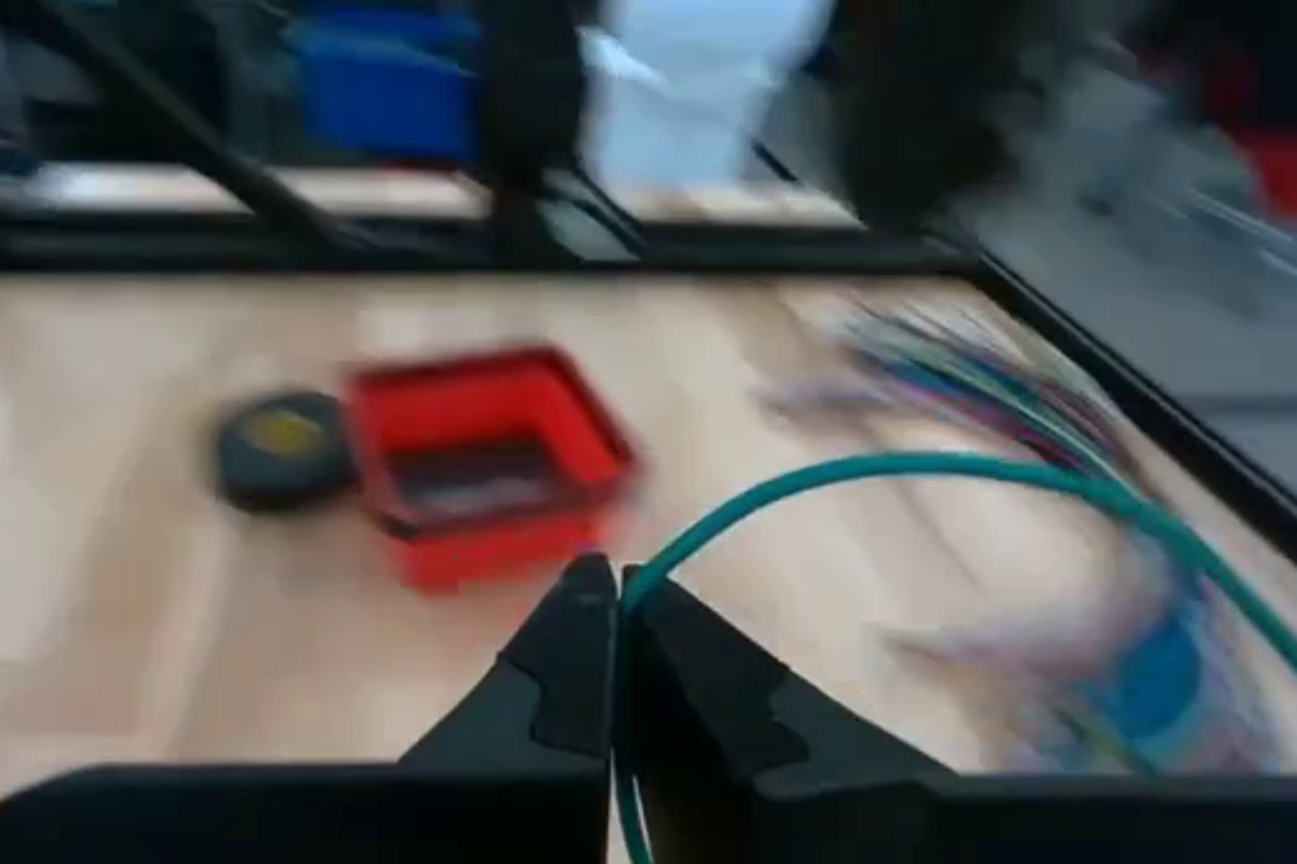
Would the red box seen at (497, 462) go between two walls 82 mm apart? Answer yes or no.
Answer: no
